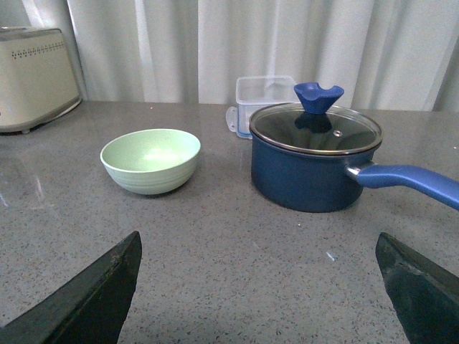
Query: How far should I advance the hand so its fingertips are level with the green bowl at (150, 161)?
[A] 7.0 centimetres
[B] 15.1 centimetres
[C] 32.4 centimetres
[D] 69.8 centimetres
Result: C
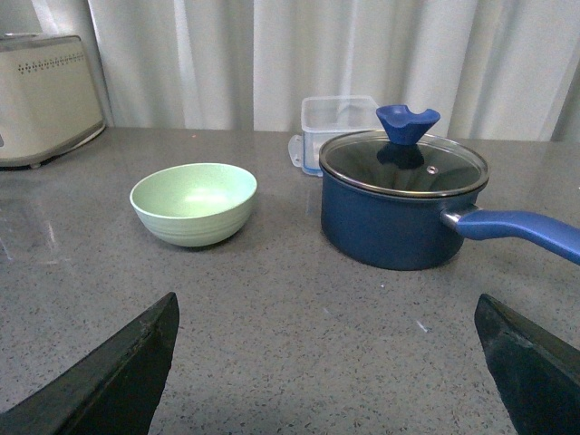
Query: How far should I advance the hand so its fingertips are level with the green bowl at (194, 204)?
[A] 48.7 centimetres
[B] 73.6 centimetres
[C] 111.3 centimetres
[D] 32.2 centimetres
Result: D
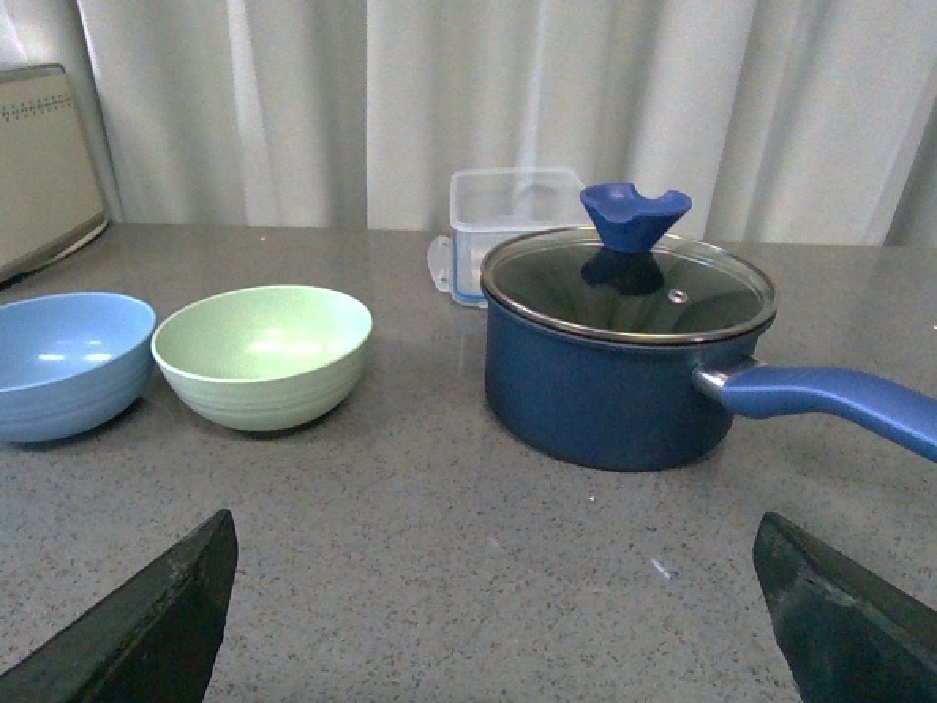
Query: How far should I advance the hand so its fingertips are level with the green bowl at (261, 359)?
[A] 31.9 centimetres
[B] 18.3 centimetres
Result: A
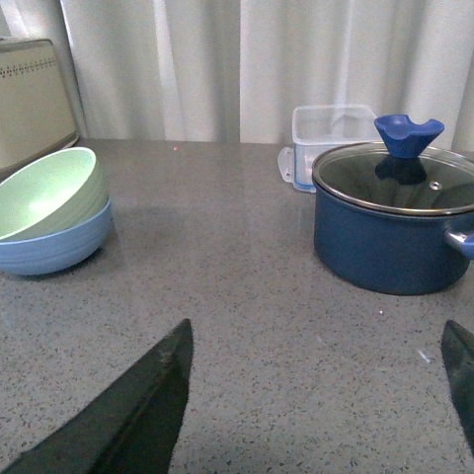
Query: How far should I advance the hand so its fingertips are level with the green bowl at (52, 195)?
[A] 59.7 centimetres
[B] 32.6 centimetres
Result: B
